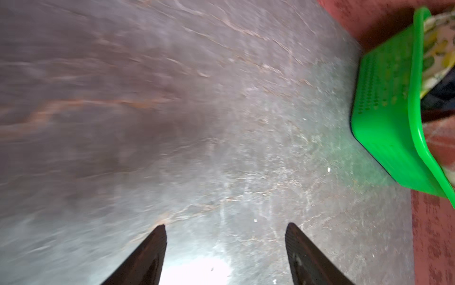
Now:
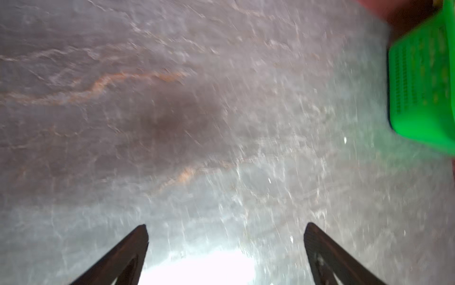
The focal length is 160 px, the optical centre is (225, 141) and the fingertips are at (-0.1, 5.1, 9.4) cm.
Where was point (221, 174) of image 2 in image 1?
[202, 220]
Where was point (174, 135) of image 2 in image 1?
[146, 176]
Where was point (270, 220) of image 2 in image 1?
[253, 264]
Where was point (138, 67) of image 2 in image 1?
[101, 90]
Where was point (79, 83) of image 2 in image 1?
[9, 111]
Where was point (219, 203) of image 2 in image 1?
[198, 254]
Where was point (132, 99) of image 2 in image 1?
[90, 133]
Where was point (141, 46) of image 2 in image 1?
[107, 63]
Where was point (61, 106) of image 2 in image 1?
out of view
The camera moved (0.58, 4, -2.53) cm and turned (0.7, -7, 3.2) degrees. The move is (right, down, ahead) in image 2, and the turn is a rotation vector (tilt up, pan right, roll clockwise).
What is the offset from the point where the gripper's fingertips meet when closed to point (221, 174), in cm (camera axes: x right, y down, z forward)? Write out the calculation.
Same point in image 1: (202, 220)
Lens distortion: small
Corrected for the turn = (202, 220) rotated by (-0.7, 7, -3.2) degrees = (226, 222)
Shift in y = 222 - 174 = 48 px
Pixels from centre = 222 - 141 = 81 px
Depth = (focal length * move down - pixels from centre * move ahead) / shift = (160 * 4 - 81 * (-2.53)) / 48 = (640 - (-204.93)) / 48 = 844.93 / 48 = 17.6 cm
Right of the camera ~ -0.5 cm
Down from the camera ~ 3.4 cm
From the fingertips = (right, down, depth) - fingertips = (-0.5, 3.4, 17.6) - (-0.1, 5.1, 9.4) = (-0.4, -1.7, 8.2) cm
Between the fingers? no
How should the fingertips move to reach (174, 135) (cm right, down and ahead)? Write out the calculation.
Same point in image 1: (146, 176)
Lens distortion: small
Corrected for the turn = (146, 176) rotated by (-0.7, 7, -3.2) degrees = (171, 180)
Shift in y = 180 - 135 = 45 px
Pixels from centre = 180 - 141 = 39 px
Depth = (focal length * move down - pixels from centre * move ahead) / shift = (160 * 4 - 39 * (-2.53)) / 45 = (640 - (-98.67)) / 45 = 738.67 / 45 = 16.4 cm
Right of the camera = (x - centre x) * depth / focal length = (174 - 225) * 16.4 / 160 = -5.2 cm
Down from the camera = (y - centre y) * depth / focal length = (135 - 141) * 16.4 / 160 = -0.6 cm
From the fingertips = (right, down, depth) - fingertips = (-5.2, -0.6, 16.4) - (-0.1, 5.1, 9.4) = (-5.1, -5.7, 7.0) cm
Between the fingers? no
